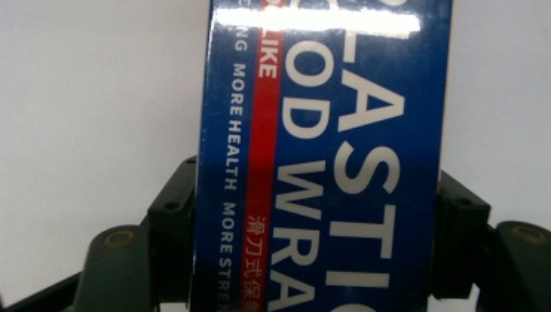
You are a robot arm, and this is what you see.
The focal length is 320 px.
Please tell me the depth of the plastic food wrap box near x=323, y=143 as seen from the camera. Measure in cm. Roughly 6.1 centimeters
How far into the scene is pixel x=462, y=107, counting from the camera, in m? Roughly 0.128 meters
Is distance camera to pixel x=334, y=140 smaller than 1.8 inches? No
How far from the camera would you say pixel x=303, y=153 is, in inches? Roughly 2.4 inches
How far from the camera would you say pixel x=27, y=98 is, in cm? Roughly 11.6 centimeters
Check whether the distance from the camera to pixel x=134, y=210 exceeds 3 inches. Yes
